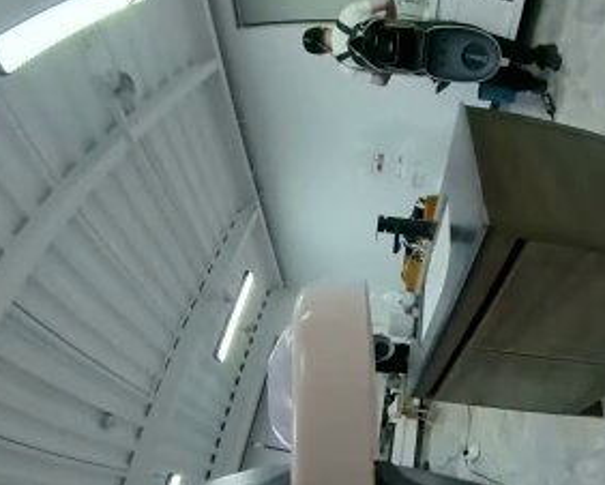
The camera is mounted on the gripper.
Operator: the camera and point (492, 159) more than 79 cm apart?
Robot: Nope
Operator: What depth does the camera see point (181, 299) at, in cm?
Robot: Looks like 340.8 cm.
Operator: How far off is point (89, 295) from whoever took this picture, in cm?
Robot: About 224.9 cm.
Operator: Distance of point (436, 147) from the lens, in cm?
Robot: Roughly 341.7 cm.
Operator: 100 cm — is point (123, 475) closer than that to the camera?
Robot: Nope
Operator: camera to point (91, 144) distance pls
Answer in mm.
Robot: 2195 mm, roughly.
